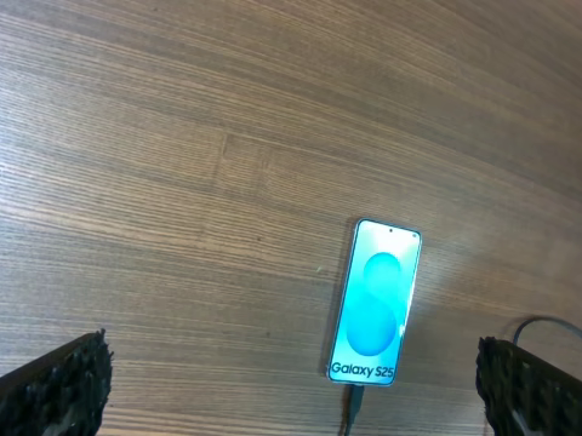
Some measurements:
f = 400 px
Estimate the distance that separates pixel (307, 175) and pixel (401, 405). (in centimetres) A rough figure will do. Spell it out.

twenty-four centimetres

Estimate the distance that separates pixel (158, 323) and pixel (481, 69). (in centimetres) A rough figure will do. Spell it out.

forty centimetres

Estimate the distance that separates pixel (153, 199) and pixel (558, 395). (in centimetres) A rough figure will do. Spell it out.

twenty-eight centimetres

If I'm looking through this camera, how far away is pixel (307, 175) in centimetres? A rough figure will do. Spell it out.

thirty-four centimetres

which is deeper pixel (285, 47) or pixel (558, 395)

pixel (285, 47)

Distance of pixel (153, 199) from the lens in centimetres? A rough figure will do. Spell it out.

thirty centimetres

What distance separates pixel (158, 323) from the camera in centimetres? A rough figure will do. Spell it out.

thirty centimetres

In this picture, how far from the camera is pixel (481, 69) in centimetres? A rough figure will do. Spell it out.

forty-one centimetres

